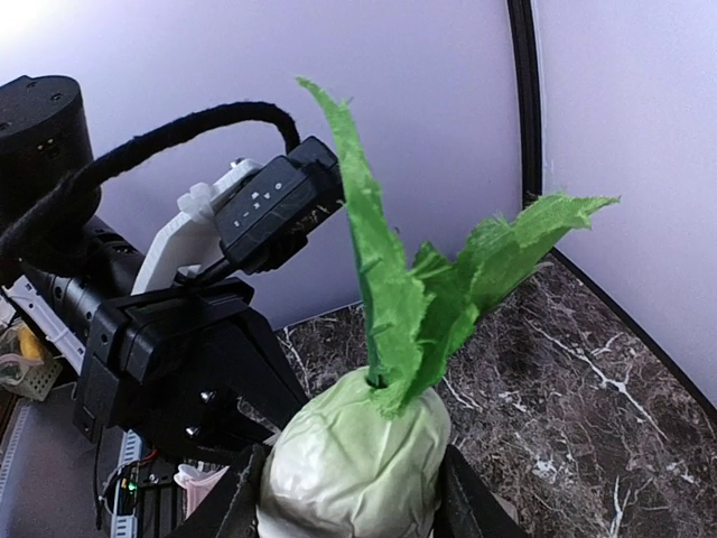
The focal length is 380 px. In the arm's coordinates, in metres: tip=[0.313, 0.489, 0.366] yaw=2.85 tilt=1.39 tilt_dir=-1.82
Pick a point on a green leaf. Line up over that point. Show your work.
Green leaf: at (397, 302)
Spot straight below the gripper: (349, 464)
Offset right in the picture ≈ 0.019 m
Offset up in the picture ≈ 0.013 m
Picture right, in the arm's axes = (cos(yaw), sin(yaw)) = (cos(2.85), sin(2.85)) = (-0.958, 0.287)
Picture up, in the arm's axes = (-sin(yaw), cos(yaw)) = (-0.287, -0.958)
Move = offset right × picture right + offset up × picture up = 0.019 × (-0.958, 0.287) + 0.013 × (-0.287, -0.958) = (-0.022, -0.007) m
Target = tip + move = (0.313, 0.489) + (-0.022, -0.007) = (0.291, 0.482) m
Length of the move = √((-0.022)² + (-0.007)²) = 0.023 m
Lined up before moving (within 0.02 m)? 0.023 ≥ 0.02, so no
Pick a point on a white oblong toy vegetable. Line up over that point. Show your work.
White oblong toy vegetable: at (352, 467)
Spot straight below the gripper: (349, 464)
Offset right in the picture ≈ 0.005 m
Offset up in the picture ≈ -0.011 m
Picture right, in the arm's axes = (cos(yaw), sin(yaw)) = (cos(2.85), sin(2.85)) = (-0.958, 0.287)
Picture up, in the arm's axes = (-sin(yaw), cos(yaw)) = (-0.287, -0.958)
Move = offset right × picture right + offset up × picture up = 0.005 × (-0.958, 0.287) + (-0.011) × (-0.287, -0.958) = (-0.002, 0.012) m
Target = tip + move = (0.313, 0.489) + (-0.002, 0.012) = (0.311, 0.501) m
Length of the move = √((-0.002)² + 0.012²) = 0.012 m
Lined up before moving (within 0.02 m)? 0.012 < 0.02, so yes
